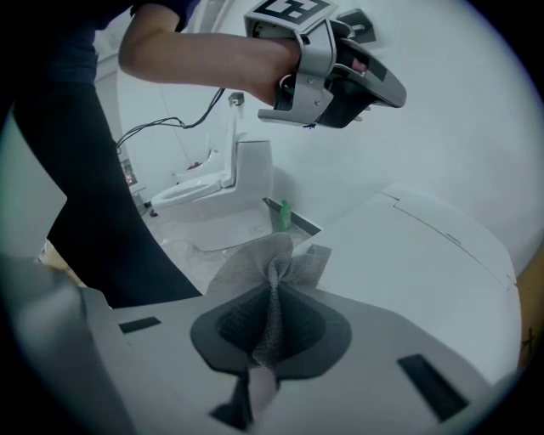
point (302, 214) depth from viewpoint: 924 millimeters
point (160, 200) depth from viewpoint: 591 millimeters
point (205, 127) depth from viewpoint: 1642 millimeters
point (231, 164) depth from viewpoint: 602 millimeters
